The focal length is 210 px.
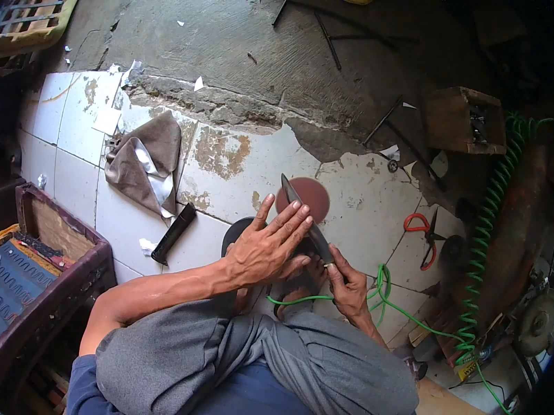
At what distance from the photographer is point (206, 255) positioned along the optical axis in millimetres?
536

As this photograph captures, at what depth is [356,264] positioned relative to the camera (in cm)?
54.2

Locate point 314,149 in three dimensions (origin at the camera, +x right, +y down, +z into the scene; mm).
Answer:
(85, -128, 454)

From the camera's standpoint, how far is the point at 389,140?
449 mm

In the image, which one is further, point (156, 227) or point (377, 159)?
point (156, 227)

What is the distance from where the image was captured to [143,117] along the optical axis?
0.430 meters

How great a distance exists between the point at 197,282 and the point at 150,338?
0.466ft

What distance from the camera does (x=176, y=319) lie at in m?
0.229

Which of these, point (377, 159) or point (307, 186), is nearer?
point (307, 186)

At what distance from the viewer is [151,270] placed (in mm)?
547

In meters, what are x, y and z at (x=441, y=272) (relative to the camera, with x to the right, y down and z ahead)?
(0.569, 0.212, 0.536)

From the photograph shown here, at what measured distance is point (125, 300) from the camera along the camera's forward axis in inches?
9.34

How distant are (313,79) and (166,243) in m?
0.551

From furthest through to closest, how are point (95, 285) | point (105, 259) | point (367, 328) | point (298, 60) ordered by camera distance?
point (105, 259), point (95, 285), point (298, 60), point (367, 328)

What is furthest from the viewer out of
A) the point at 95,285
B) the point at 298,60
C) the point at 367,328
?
the point at 95,285

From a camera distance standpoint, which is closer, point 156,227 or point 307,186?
point 307,186

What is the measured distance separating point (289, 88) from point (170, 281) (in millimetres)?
452

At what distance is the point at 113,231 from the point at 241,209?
437 mm

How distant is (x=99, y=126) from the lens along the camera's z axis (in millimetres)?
427

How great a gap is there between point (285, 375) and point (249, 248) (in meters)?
0.237

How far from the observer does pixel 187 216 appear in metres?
0.491

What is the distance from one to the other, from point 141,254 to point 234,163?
39.9cm

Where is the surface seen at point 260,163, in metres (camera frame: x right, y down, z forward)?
(-0.037, -0.097, 0.466)
